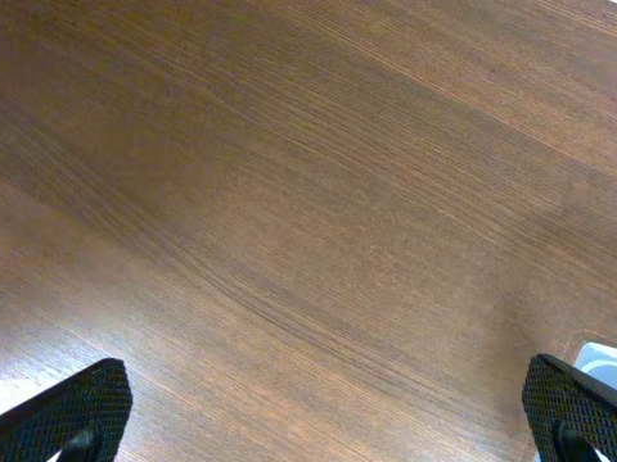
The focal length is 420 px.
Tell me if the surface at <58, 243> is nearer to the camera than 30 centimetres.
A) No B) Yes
A
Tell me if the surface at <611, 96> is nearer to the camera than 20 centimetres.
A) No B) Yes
A
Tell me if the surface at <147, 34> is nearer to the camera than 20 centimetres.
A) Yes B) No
B
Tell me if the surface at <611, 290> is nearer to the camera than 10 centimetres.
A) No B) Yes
A
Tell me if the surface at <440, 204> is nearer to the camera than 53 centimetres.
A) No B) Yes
B
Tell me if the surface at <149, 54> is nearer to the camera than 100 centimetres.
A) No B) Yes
B
